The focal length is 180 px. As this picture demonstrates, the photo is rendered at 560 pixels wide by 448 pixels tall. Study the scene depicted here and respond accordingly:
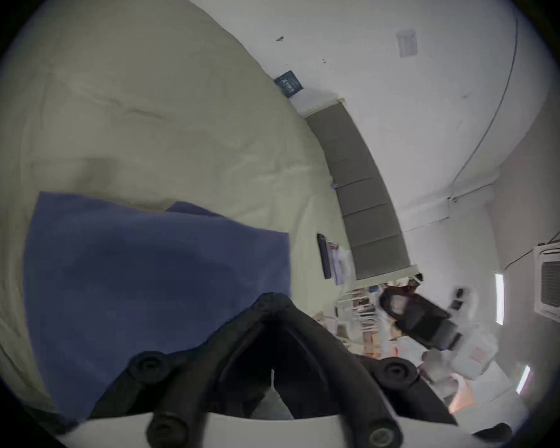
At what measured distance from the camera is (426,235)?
391.4 cm

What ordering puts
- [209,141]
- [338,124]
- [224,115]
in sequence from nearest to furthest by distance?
[209,141]
[224,115]
[338,124]

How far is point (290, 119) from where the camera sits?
0.726 m

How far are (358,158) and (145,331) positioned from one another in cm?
105.8

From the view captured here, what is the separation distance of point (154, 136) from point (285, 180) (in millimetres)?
333

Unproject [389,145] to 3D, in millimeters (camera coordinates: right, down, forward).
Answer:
(1230, -873, 1643)

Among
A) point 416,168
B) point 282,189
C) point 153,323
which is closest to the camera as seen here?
point 153,323

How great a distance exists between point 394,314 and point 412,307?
2.4 centimetres

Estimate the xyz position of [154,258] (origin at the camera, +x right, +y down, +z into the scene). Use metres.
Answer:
(-0.102, 0.029, 0.122)

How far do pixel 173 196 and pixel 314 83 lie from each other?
1.236 meters

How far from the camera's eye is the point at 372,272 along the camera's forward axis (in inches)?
29.92

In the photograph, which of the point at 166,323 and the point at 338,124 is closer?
the point at 166,323

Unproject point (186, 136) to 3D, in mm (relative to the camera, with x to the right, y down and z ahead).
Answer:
(-124, -115, 199)

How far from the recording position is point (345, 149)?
36.90 inches

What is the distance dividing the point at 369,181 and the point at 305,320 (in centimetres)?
92.6

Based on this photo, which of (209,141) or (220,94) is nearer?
(209,141)

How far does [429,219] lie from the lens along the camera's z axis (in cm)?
397.0

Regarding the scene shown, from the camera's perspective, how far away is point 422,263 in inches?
149.47

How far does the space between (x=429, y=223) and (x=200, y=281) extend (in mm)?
5734

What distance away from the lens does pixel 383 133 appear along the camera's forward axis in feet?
4.800

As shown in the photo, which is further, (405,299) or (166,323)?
(405,299)

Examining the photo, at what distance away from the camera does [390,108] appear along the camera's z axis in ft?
3.764

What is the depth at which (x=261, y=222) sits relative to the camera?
0.306m
